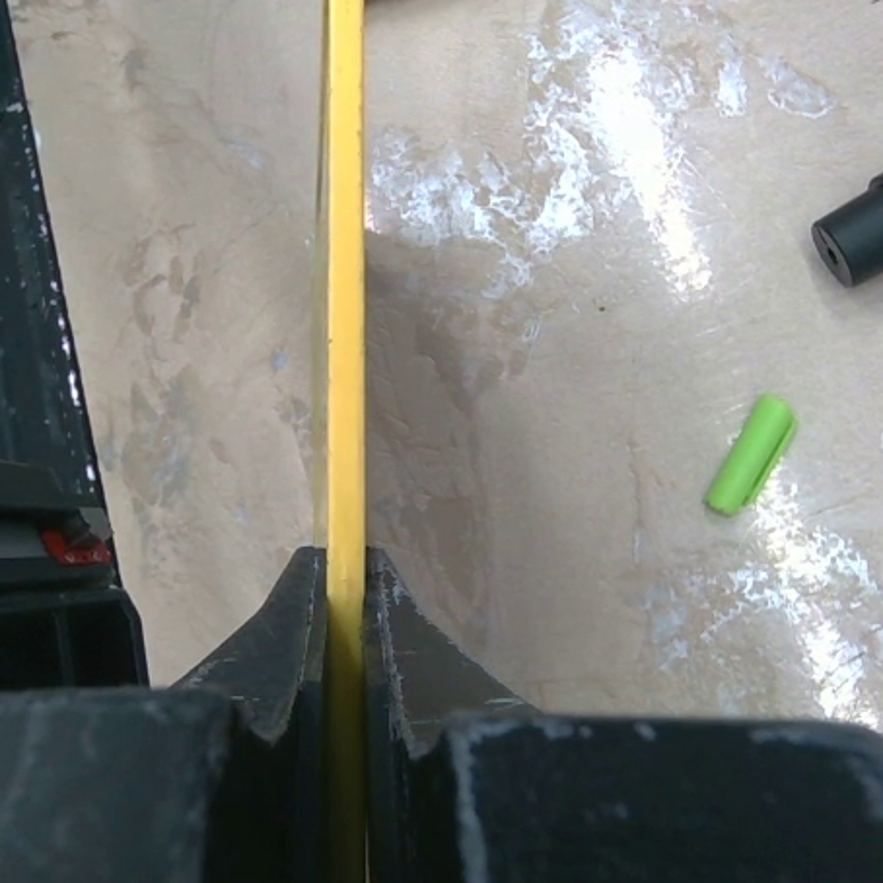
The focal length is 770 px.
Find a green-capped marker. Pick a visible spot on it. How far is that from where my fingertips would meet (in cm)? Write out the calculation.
Where the fingertips would meet: pixel (346, 565), depth: about 14.9 cm
Green-capped marker: pixel (763, 440), depth: about 25.4 cm
Ahead = object depth - fingertip depth = 25.4 - 14.9 = 10.5 cm
Right of the fingertips: about 13.8 cm
Down from the fingertips: about -2.9 cm
Total distance = sqrt(ahead^2 + right^2 + down^2) = sqrt(10.5^2 + 13.8^2 + (-2.9)^2) = 17.6 cm
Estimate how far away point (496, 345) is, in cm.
30.1
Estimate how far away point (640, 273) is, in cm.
28.2
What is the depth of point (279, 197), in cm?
34.6
